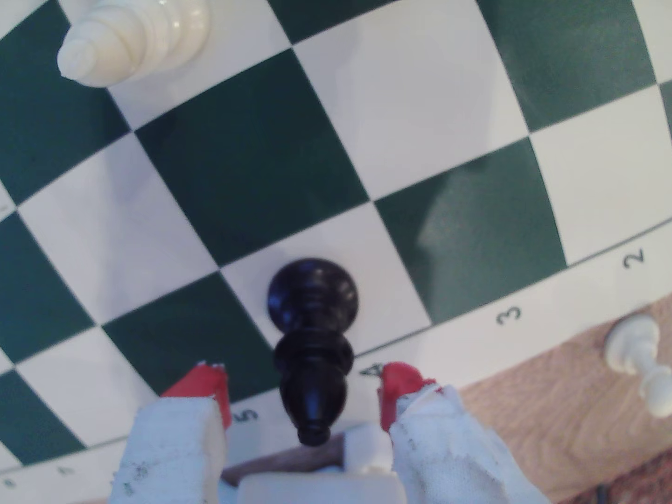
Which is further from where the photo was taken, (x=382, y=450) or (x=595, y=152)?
(x=382, y=450)

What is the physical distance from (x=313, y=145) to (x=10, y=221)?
0.08m

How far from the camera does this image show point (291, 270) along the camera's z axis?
0.411 ft

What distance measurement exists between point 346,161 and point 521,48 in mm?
43

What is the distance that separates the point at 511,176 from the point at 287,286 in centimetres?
5.4

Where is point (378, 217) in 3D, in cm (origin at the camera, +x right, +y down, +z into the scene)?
(0.9, -0.7, 12.2)

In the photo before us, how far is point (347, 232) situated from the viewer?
123mm

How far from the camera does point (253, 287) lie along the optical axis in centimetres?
12.9

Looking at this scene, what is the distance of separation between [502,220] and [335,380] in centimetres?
5.3

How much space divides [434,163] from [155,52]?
61 millimetres

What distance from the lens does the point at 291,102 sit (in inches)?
4.31

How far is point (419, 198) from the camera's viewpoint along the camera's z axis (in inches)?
4.72

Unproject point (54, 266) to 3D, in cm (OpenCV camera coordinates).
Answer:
(-6.8, 0.3, 12.5)

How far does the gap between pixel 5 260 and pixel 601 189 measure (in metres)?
0.15

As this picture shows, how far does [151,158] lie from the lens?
114mm

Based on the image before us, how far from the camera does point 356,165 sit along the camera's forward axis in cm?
11.6

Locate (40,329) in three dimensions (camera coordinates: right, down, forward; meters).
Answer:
(-0.078, 0.020, 0.134)

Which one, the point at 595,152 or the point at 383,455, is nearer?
the point at 595,152

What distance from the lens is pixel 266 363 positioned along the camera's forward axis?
14.0 centimetres

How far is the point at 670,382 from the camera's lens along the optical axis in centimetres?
11.9
